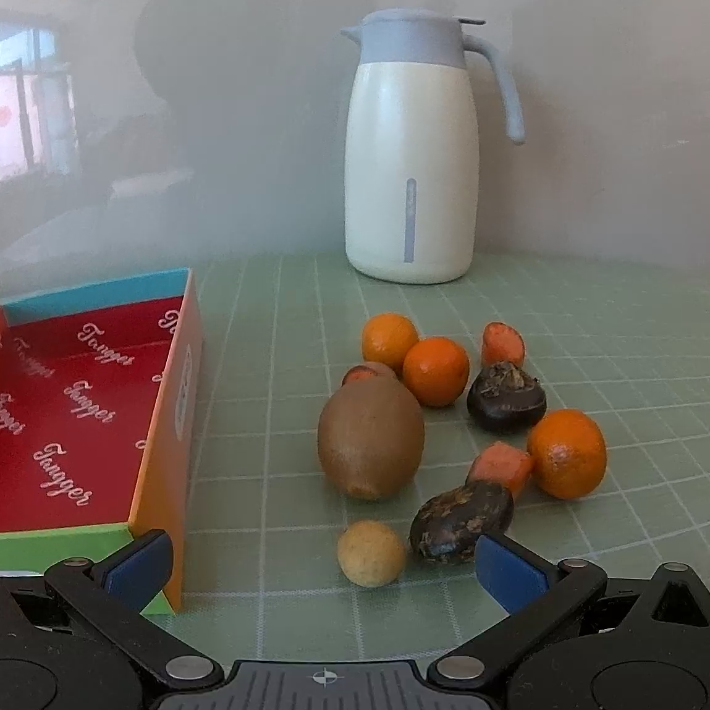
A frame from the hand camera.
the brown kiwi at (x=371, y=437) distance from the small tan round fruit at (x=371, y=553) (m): 0.050
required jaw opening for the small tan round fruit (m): 0.027
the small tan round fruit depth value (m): 0.161
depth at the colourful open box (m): 0.257
